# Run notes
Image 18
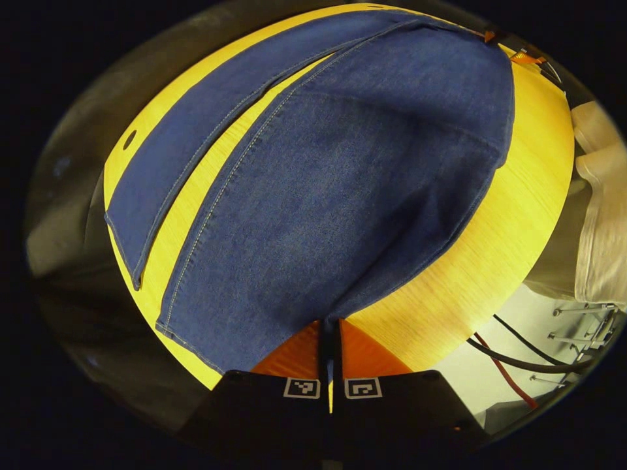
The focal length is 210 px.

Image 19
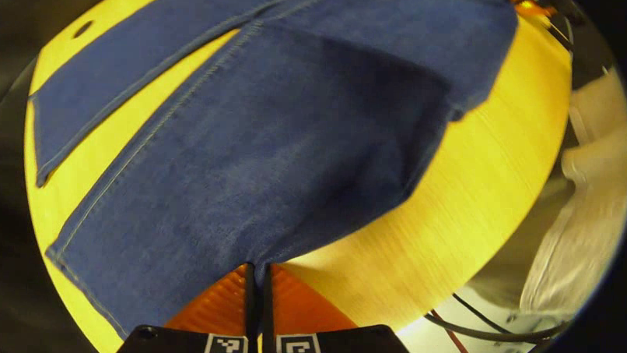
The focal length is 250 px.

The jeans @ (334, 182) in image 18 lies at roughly 0.136 metres from the camera.
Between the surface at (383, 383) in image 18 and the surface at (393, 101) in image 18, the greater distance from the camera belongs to the surface at (393, 101) in image 18.
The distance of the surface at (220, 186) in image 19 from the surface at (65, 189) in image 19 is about 0.180 metres.
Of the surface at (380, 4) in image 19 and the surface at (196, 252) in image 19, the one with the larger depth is the surface at (380, 4) in image 19.
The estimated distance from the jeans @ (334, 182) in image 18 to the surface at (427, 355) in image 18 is 0.161 metres.
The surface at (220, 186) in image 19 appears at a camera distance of 0.152 metres.
